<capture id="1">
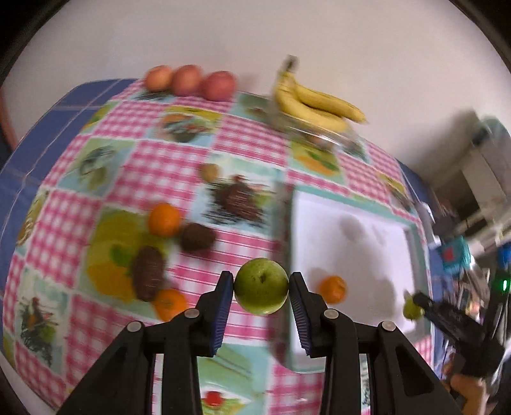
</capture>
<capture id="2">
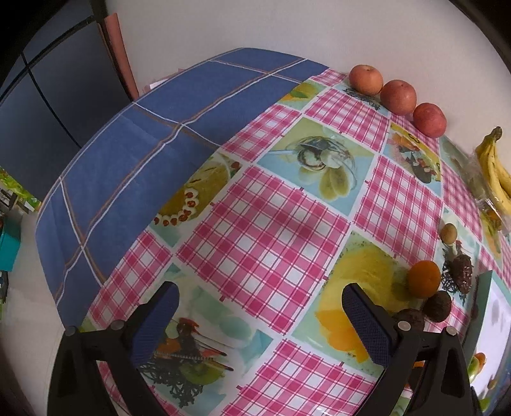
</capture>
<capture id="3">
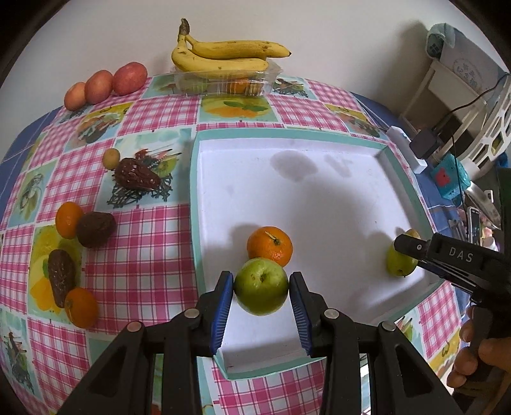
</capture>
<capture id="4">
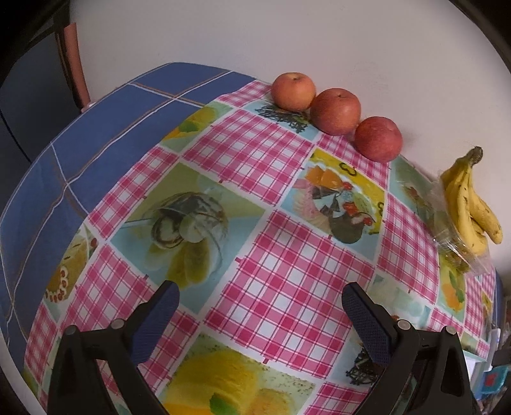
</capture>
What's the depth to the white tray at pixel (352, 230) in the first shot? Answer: about 285 millimetres
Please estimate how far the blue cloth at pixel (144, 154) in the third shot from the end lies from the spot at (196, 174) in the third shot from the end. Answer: about 98 millimetres
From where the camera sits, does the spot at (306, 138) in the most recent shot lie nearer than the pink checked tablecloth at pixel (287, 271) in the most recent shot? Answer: no
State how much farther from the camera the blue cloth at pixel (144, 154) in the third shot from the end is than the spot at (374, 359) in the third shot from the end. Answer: about 160 millimetres
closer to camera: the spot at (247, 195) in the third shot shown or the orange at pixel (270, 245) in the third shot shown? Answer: the orange at pixel (270, 245) in the third shot shown
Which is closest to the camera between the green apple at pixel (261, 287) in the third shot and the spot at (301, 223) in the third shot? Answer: the green apple at pixel (261, 287) in the third shot
